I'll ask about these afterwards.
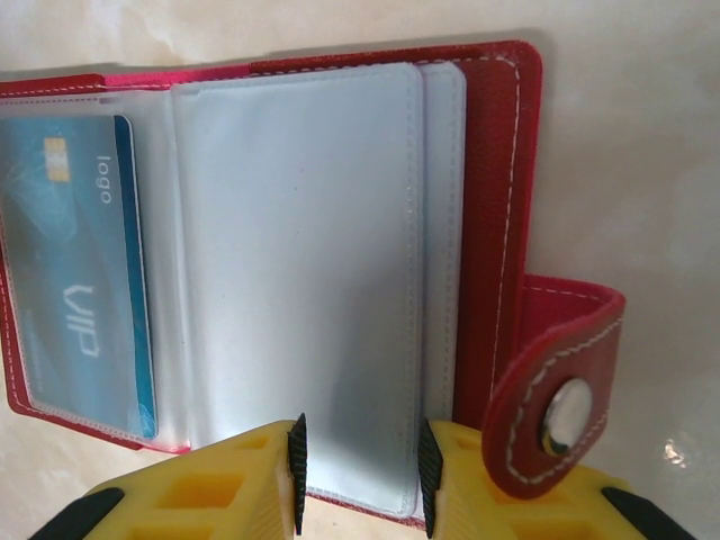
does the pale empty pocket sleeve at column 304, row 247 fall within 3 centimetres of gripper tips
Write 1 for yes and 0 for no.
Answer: 0
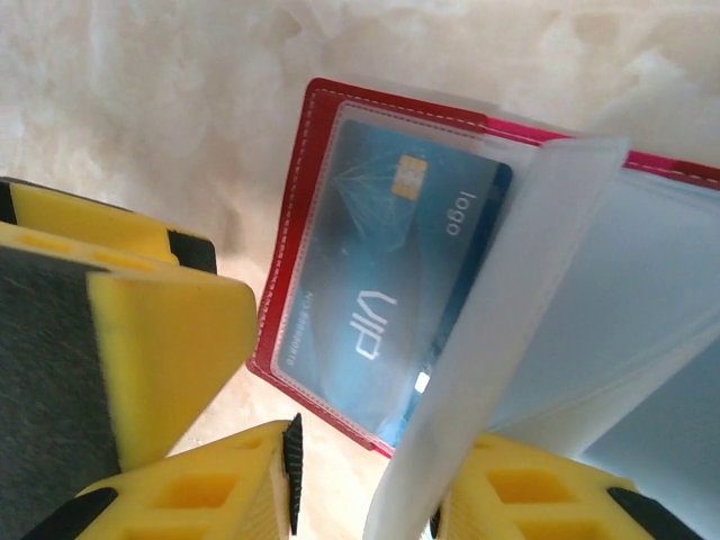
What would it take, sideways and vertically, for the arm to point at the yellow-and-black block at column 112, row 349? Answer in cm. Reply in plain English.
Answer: Needs 3.7 centimetres left and 3.4 centimetres up to point at the yellow-and-black block at column 112, row 349.
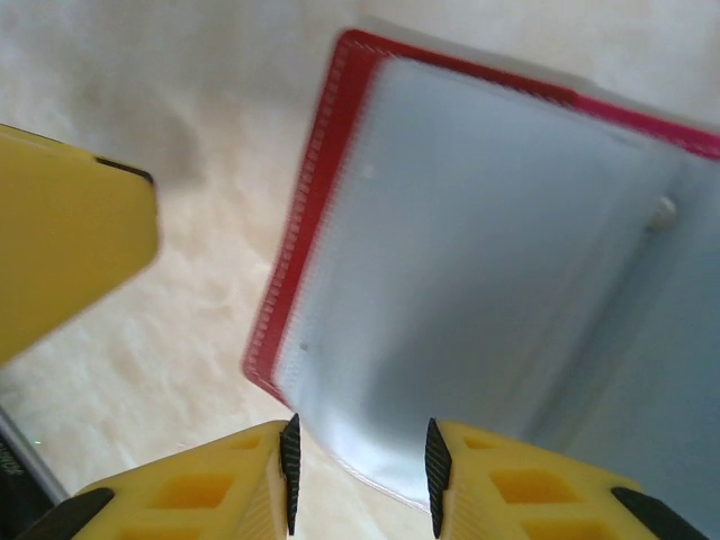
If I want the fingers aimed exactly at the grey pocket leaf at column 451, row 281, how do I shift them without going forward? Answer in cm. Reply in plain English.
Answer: Move 1.9 centimetres right and 3.0 centimetres up.
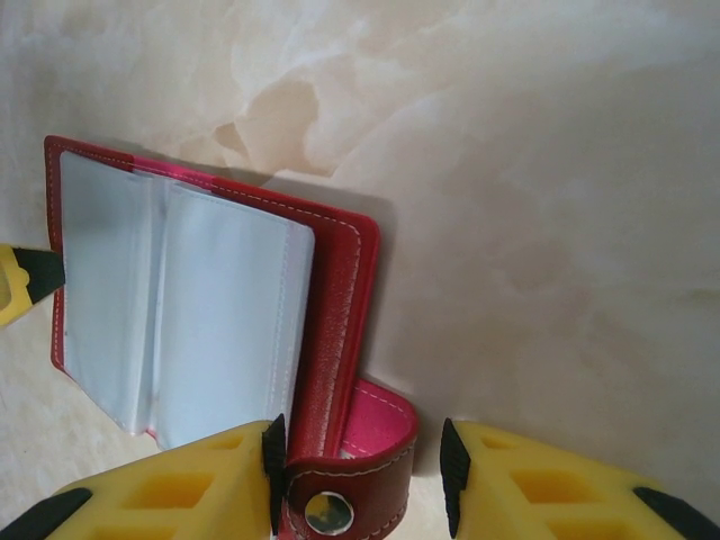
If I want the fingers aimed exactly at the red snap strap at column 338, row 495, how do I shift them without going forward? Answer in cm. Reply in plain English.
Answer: Move 0.5 centimetres left and 0.2 centimetres down to align with the red snap strap at column 338, row 495.
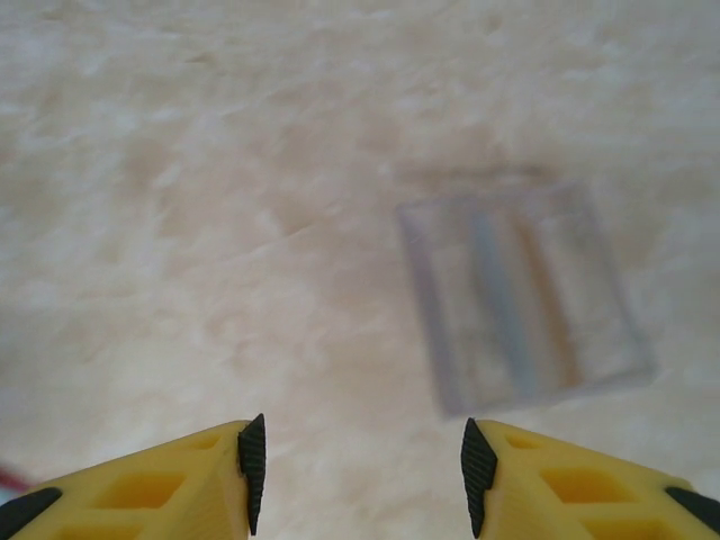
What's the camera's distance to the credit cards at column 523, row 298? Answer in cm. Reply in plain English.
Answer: 25.9 centimetres.
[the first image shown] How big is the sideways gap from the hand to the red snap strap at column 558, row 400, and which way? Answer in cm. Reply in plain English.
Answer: My estimate is 2.5 centimetres right.
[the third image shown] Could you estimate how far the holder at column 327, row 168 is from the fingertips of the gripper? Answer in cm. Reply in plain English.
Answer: The holder at column 327, row 168 is 7.0 centimetres away.
